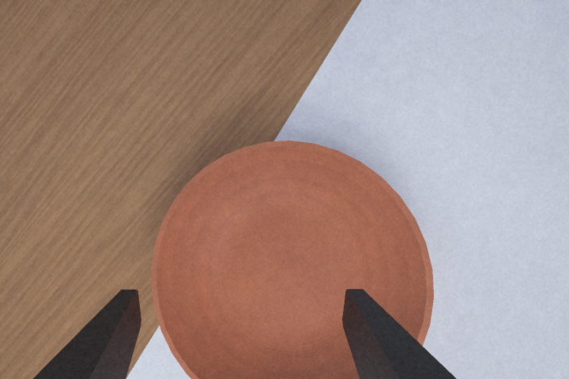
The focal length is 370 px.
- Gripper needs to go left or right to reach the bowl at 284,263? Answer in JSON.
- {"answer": "right"}
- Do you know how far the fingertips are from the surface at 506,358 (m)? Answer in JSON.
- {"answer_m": 0.151}
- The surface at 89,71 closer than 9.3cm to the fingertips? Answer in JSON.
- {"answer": false}
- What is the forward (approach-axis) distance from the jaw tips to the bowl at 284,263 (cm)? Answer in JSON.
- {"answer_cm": 7.7}
